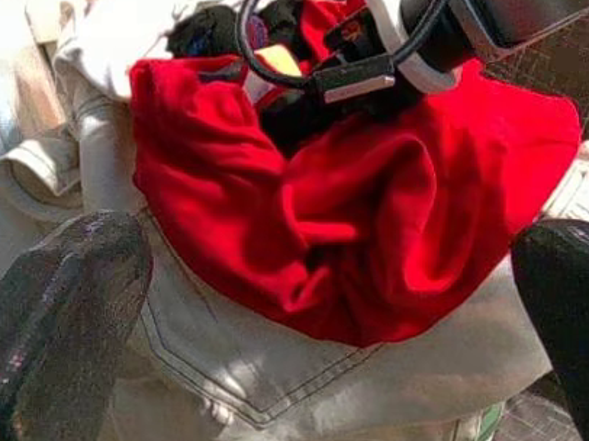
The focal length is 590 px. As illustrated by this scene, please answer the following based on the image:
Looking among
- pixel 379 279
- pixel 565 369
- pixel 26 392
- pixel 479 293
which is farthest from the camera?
pixel 479 293

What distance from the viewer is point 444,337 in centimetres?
30.8

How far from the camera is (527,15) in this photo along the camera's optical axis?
0.244 meters

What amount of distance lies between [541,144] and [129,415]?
345 mm

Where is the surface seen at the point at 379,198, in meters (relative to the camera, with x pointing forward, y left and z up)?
(0.272, -0.039, 0.010)

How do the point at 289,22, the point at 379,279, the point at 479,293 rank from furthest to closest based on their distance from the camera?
the point at 289,22 → the point at 479,293 → the point at 379,279

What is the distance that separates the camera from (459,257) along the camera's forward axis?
282mm

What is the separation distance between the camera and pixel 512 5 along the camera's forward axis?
24.5cm

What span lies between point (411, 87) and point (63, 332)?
10.19 inches

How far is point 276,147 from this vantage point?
32.1 centimetres

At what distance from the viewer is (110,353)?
0.287 feet

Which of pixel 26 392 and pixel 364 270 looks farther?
pixel 364 270

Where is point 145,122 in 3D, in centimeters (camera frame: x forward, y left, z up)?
(29.1, 7.5, 4.9)

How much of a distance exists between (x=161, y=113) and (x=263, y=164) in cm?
5.6

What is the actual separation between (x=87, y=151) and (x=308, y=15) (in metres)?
0.191

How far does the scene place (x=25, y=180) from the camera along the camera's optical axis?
36.1 cm

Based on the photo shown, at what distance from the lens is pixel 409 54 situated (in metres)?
0.264

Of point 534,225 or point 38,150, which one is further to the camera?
point 38,150

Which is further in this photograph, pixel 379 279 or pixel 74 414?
pixel 379 279

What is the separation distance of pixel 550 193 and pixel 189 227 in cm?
19.7

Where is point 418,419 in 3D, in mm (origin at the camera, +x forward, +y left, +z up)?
(314, -65, -105)

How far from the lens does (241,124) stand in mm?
290

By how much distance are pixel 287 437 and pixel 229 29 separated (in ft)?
0.864
